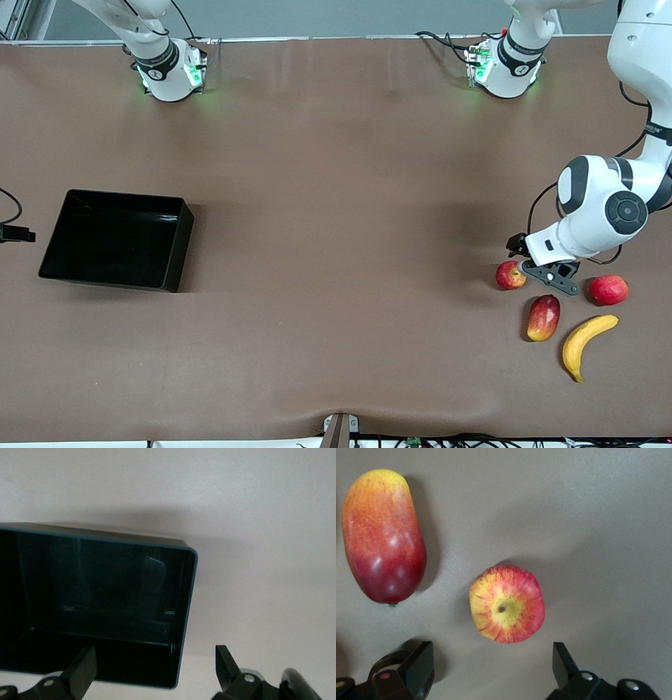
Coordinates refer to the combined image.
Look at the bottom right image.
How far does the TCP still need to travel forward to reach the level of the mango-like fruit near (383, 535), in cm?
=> Around 1 cm forward.
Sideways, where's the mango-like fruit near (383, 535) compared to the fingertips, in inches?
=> I'd say 4 in left.
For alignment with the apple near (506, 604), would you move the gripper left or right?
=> Right, no doubt.
